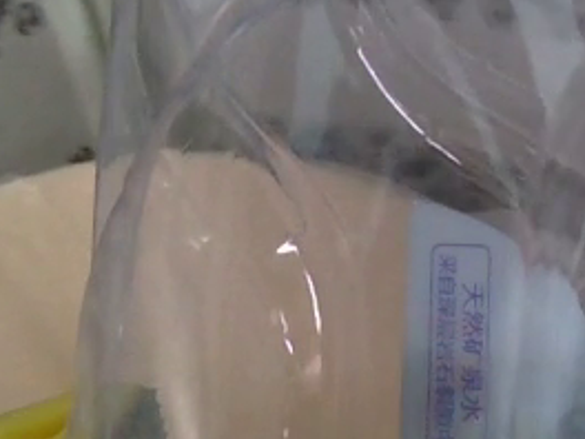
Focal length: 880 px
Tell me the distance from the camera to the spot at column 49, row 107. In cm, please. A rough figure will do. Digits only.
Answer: 41
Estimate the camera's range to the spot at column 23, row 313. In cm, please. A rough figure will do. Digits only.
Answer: 30
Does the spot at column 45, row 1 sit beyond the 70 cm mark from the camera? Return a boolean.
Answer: False
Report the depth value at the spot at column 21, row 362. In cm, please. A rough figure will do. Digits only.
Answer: 30
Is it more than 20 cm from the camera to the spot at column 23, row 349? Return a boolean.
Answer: True
